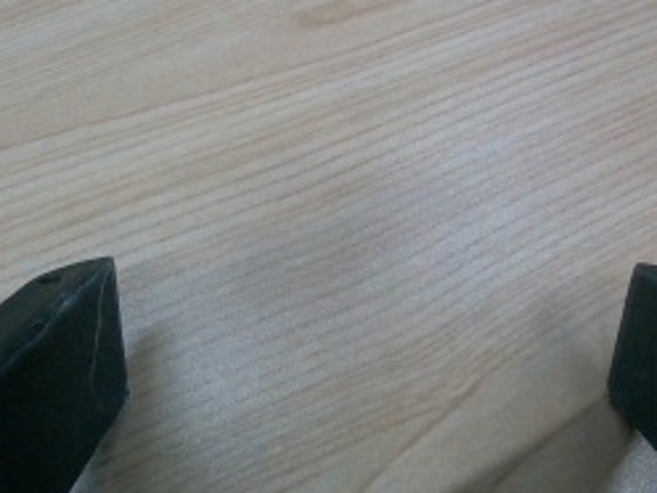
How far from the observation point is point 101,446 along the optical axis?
3.62 inches

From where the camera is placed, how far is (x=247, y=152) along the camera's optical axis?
0.398 ft

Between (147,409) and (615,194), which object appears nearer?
(147,409)

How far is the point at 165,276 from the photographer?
0.107 metres

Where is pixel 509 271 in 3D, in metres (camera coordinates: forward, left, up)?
(0.109, -0.034, -0.005)

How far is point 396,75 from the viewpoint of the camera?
0.132 metres

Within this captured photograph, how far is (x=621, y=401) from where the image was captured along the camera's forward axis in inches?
3.78

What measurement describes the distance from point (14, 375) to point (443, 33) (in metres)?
0.118

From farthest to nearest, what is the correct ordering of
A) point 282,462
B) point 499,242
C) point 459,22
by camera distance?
1. point 459,22
2. point 499,242
3. point 282,462

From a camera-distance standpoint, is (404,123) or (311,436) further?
(404,123)

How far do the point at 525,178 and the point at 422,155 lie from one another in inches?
0.85

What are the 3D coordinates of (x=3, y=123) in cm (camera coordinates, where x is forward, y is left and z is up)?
(12.4, 7.1, 2.7)

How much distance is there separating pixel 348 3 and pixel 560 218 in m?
0.073

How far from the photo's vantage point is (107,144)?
0.399 feet

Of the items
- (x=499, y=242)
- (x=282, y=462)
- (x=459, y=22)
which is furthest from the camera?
(x=459, y=22)

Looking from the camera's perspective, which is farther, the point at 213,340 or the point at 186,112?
the point at 186,112

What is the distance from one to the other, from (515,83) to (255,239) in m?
0.069

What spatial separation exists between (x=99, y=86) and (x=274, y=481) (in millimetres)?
94

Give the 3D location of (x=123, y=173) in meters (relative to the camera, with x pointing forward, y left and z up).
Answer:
(0.118, 0.042, 0.015)

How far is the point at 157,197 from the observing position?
115 millimetres

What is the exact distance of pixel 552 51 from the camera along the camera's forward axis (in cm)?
13.7

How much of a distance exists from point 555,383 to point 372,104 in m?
0.068

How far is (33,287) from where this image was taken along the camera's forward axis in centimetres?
7.8
